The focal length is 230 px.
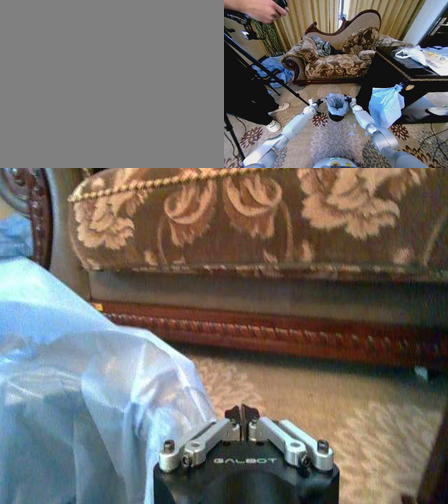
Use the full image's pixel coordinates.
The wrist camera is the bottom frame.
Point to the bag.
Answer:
[89, 392]

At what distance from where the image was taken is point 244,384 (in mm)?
704

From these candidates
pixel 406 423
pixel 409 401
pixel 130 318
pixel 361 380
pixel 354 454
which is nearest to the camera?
pixel 354 454

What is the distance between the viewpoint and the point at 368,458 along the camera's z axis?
0.49 meters

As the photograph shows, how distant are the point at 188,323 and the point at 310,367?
0.42 metres

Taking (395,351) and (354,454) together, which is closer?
(354,454)

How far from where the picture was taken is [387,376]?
70.6 centimetres

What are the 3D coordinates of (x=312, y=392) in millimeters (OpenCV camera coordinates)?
(257, 124, 663)

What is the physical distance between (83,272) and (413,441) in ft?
3.28

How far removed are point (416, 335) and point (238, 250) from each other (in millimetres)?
490

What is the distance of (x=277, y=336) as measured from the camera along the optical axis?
66.1 centimetres

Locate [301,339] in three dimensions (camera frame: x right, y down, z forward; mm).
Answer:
(219, 7, 646)

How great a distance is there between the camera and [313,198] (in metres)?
0.49

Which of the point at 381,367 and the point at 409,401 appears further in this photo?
the point at 381,367

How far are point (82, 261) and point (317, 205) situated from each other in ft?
2.10

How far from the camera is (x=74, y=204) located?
25.15 inches

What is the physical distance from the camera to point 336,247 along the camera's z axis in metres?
0.49

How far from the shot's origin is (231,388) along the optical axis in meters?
0.69
